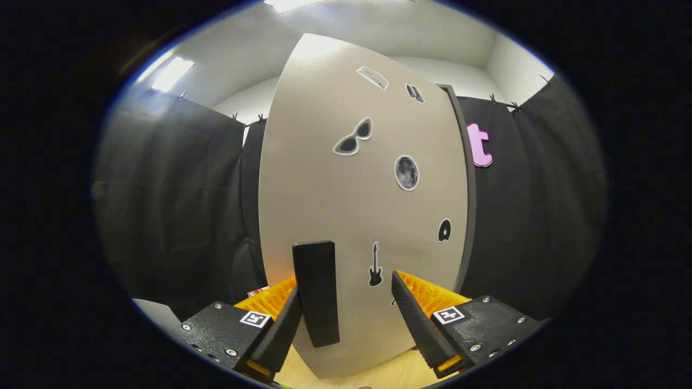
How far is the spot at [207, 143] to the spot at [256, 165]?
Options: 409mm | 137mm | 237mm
409mm
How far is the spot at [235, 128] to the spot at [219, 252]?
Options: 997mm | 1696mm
997mm
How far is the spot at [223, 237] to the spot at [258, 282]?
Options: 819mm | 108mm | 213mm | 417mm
417mm
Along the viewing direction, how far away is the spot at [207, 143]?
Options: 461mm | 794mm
794mm
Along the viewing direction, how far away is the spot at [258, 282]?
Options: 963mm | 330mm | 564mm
963mm
